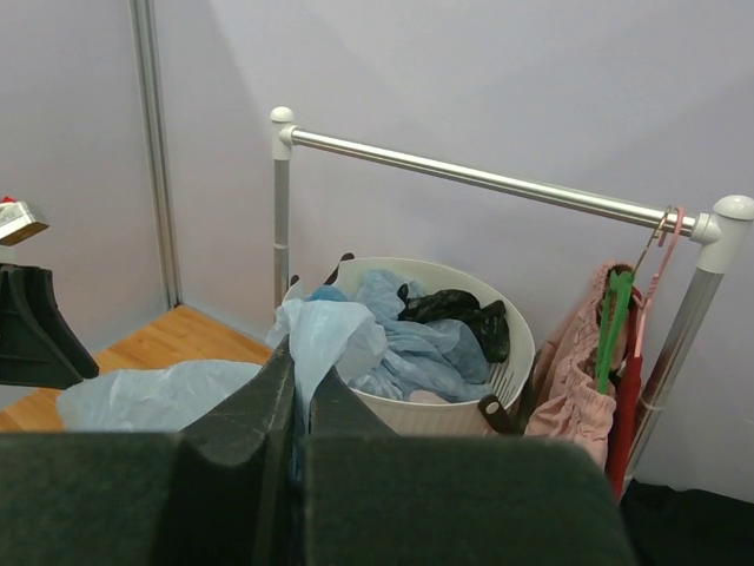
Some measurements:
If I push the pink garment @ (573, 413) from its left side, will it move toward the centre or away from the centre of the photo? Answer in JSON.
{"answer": "away from the centre"}
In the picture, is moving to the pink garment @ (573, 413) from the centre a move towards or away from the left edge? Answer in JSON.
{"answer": "away from"}
